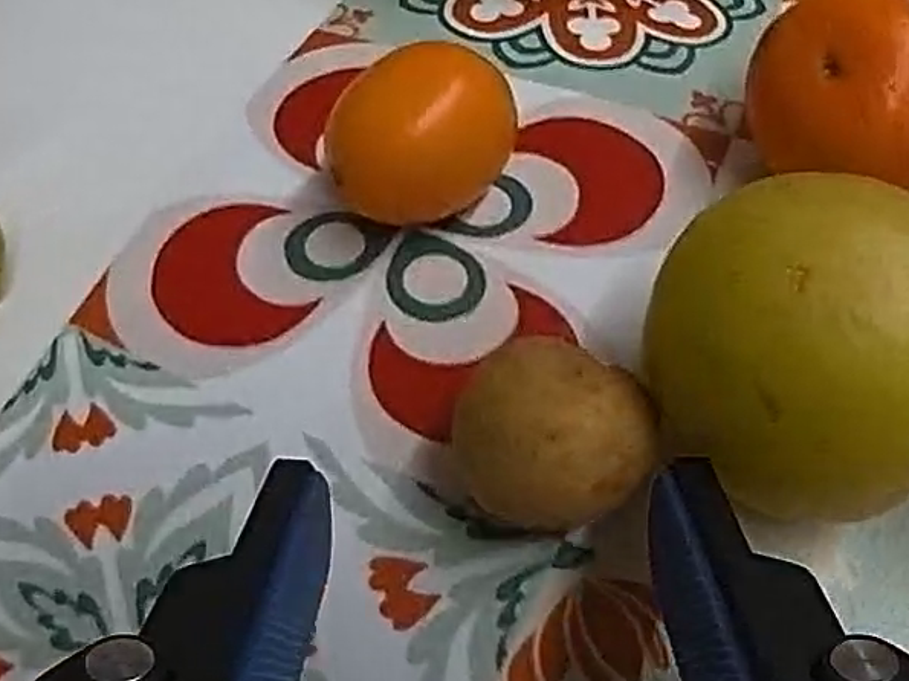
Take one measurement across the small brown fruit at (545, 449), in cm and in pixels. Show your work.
Real size ≈ 2.7 cm
Edge pixels: (502, 527), (598, 357)
Apparent size = √((598 - 502)² + (527 - 357)²) = 195 px
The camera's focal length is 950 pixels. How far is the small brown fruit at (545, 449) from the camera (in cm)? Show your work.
Distance from the camera = focal length · real size / apparent size = 950 · 2.7 / 195 = 13.2 cm
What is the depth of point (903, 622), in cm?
12.1
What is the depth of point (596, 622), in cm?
12.6
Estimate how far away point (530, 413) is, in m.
0.123
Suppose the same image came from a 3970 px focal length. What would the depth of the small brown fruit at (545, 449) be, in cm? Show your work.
Distance from the camera = focal length · real size / apparent size = 3970 · 2.7 / 195 = 55.0 cm
